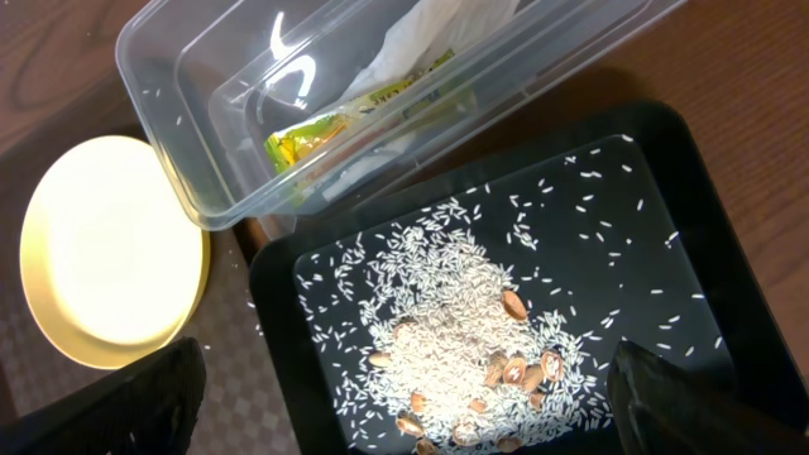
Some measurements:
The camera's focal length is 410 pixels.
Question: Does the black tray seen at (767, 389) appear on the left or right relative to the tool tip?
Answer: right

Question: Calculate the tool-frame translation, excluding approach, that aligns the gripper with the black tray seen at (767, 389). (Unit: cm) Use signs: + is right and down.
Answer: [19.1, 9.5]

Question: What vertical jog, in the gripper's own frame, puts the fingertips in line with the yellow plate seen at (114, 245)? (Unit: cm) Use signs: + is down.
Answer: 8.8

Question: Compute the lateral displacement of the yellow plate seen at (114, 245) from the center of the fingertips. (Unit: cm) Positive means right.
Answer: -24.4

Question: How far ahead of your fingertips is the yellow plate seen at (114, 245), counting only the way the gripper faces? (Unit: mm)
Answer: 233

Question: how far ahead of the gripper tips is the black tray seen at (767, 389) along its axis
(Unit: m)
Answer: 0.087

